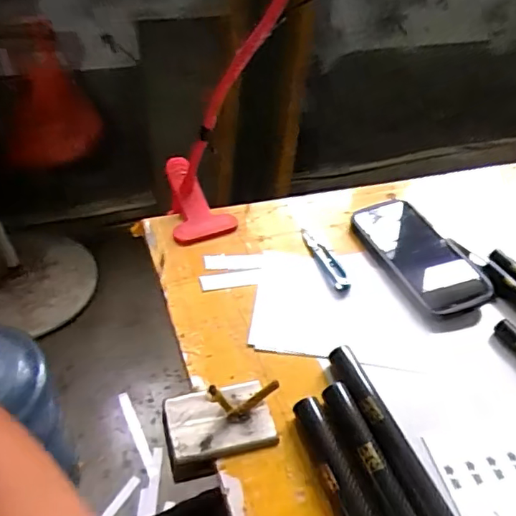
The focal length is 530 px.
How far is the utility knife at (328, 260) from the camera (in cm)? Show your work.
Edge pixels: (303, 228), (345, 291)
True size across the line of sight: about 8.2 cm
Size in pixels = sqrt((345 - 303)^2 + (291 - 228)^2) = 76 px
Distance = focal length * true size / size in pixels = 530 * 8.2 / 76 = 57.2 cm
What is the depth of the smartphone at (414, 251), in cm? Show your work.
Edge pixels: (367, 207), (471, 310)
True size across the line of sight: about 15.9 cm
Size in pixels = sqrt((471 - 367)^2 + (310 - 207)^2) = 146 px
Distance = focal length * true size / size in pixels = 530 * 15.9 / 146 = 57.7 cm
